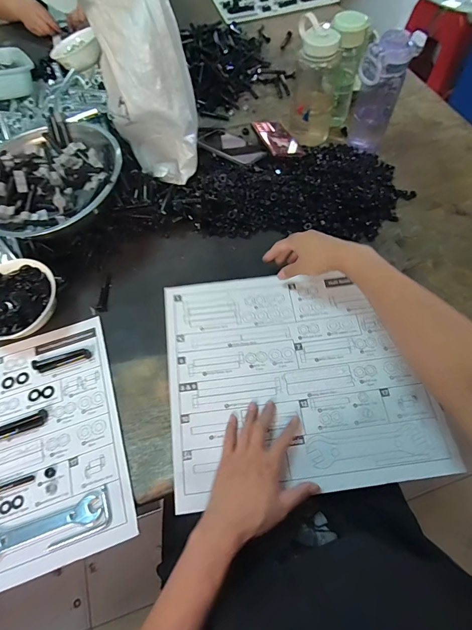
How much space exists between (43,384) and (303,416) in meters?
0.402

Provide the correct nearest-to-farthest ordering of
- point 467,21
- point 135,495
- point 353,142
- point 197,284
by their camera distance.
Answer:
point 135,495, point 197,284, point 353,142, point 467,21

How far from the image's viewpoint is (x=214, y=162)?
2.514 ft

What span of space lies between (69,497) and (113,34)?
688 millimetres

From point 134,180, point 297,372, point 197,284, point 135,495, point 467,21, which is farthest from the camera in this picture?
point 467,21

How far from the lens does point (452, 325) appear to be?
1.121ft

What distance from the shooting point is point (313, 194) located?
25.29 inches

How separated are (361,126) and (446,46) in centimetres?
149.9

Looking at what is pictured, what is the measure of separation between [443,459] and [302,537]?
213 millimetres

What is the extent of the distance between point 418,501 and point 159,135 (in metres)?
1.229

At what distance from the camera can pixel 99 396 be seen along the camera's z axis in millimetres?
523

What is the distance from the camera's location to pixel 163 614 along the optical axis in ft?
1.065

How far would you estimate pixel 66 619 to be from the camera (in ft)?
3.152

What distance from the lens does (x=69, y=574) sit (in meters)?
1.002

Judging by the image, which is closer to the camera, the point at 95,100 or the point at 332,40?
the point at 332,40

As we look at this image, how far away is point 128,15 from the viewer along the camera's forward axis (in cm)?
52.5

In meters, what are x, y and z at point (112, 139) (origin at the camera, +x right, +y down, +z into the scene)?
(-0.212, -0.300, 0.591)

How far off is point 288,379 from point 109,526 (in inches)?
12.05

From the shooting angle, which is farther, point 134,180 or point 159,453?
point 134,180

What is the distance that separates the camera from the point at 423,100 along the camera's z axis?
856 mm

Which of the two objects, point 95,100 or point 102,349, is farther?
point 95,100

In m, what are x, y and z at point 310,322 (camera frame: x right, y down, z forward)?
(0.120, 0.013, 0.556)

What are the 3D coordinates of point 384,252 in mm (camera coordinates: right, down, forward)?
(275, -115, 637)
